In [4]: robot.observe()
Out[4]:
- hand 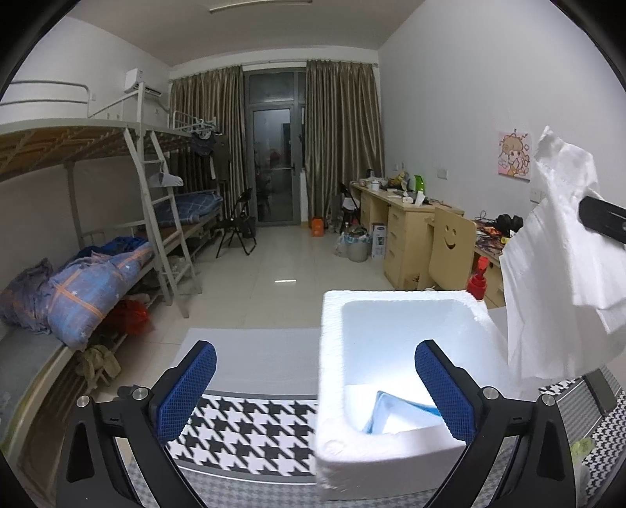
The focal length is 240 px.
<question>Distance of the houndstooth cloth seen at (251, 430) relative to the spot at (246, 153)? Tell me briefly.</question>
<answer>approx 3.67 m</answer>
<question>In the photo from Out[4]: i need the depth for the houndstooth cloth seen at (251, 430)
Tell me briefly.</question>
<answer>0.25 m from the camera.</answer>
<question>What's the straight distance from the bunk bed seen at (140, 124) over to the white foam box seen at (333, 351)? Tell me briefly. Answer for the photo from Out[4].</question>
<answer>Roughly 1.88 m.</answer>
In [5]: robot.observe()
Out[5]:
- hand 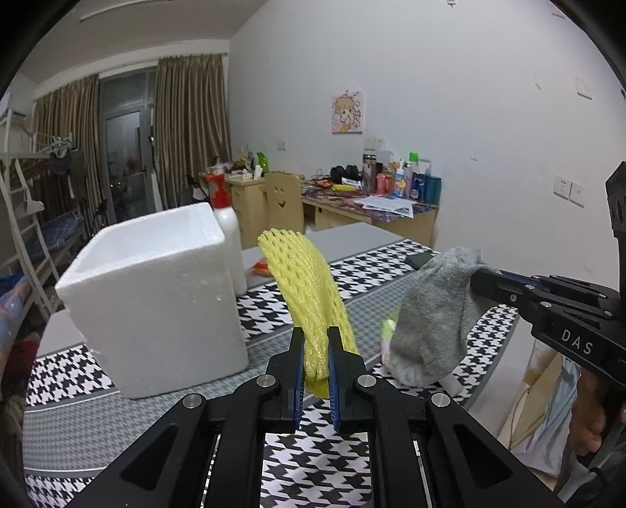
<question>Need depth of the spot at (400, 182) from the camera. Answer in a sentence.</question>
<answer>It's 1.12 m away.</answer>
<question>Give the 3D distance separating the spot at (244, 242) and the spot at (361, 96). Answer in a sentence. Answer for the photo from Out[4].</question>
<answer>It's about 2.76 m.</answer>
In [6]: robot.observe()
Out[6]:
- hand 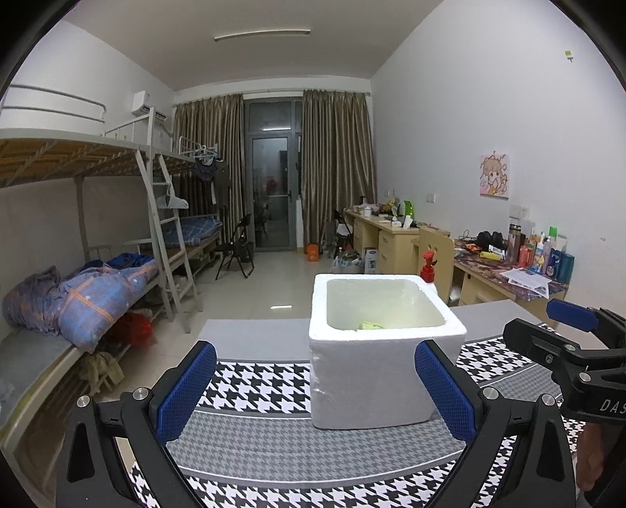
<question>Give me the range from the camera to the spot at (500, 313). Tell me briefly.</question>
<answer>Roughly 0.52 m from the viewpoint.</answer>
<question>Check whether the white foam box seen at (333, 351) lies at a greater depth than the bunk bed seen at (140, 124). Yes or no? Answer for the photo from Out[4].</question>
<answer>no</answer>
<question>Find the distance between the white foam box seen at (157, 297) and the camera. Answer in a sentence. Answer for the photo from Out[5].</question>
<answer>The depth is 0.16 m.</answer>
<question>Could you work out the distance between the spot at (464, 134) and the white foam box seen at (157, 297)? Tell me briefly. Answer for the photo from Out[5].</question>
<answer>About 1.28 m, straight-line.</answer>
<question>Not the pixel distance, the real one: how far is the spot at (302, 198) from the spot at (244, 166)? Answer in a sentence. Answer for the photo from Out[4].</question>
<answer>The distance is about 1.01 m.</answer>
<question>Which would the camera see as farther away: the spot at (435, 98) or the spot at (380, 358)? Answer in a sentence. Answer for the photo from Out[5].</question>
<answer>The spot at (435, 98) lies farther out.</answer>
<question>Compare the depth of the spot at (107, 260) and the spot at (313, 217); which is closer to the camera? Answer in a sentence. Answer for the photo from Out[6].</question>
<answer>It looks like the spot at (107, 260) is nearer.</answer>
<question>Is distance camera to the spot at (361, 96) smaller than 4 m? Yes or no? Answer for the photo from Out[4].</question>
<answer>yes</answer>
